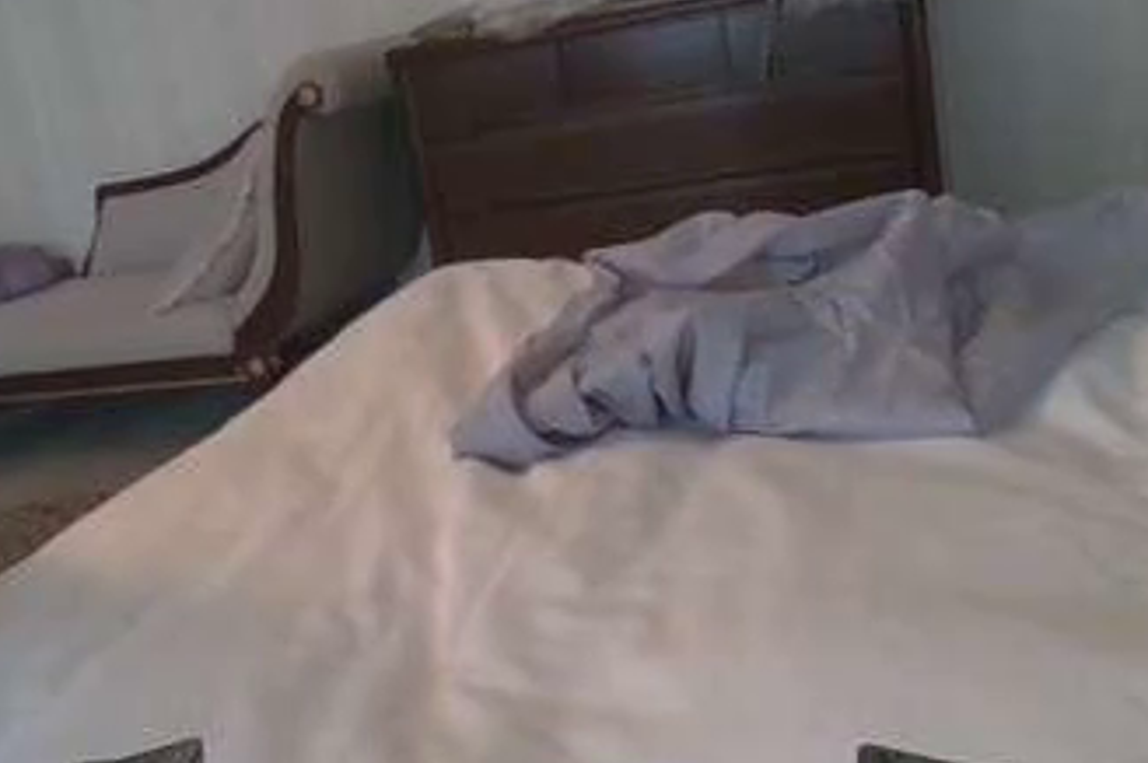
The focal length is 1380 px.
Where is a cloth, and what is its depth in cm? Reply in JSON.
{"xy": [904, 313], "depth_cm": 100.2}
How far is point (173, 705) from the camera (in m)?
0.723
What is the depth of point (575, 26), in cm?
293.1
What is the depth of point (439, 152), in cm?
313.4
